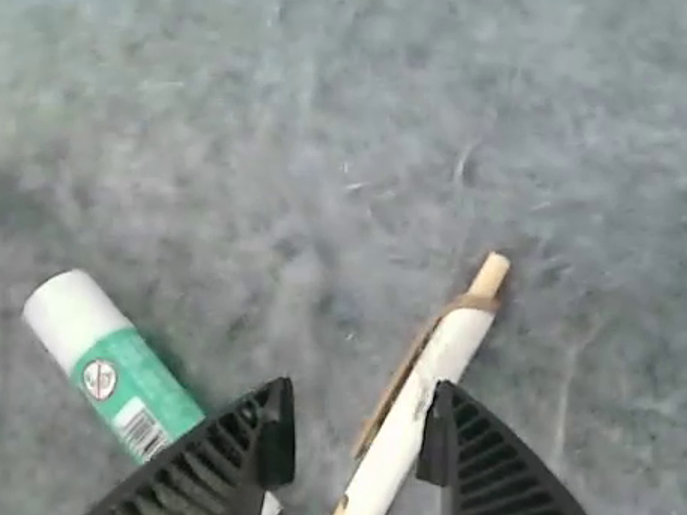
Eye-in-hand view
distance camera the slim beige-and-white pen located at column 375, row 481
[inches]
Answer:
about 6.0 in
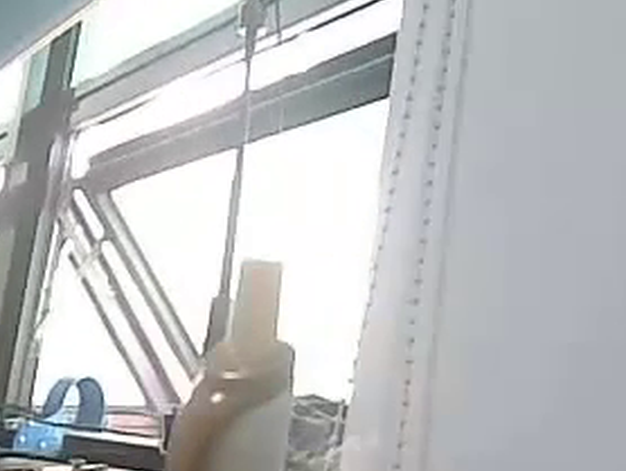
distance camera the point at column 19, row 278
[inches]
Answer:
about 55.0 in
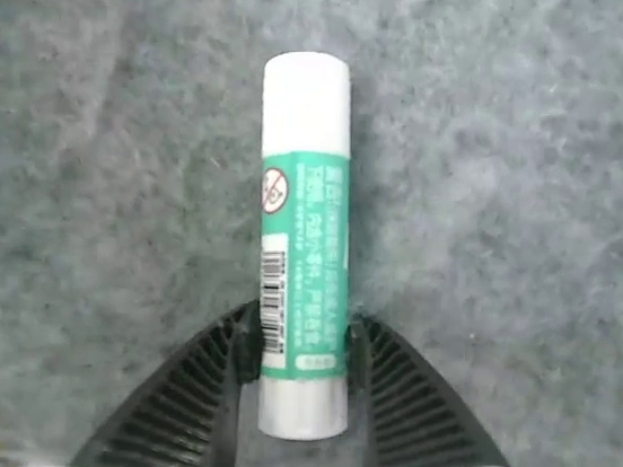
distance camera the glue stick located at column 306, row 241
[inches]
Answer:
about 4.8 in
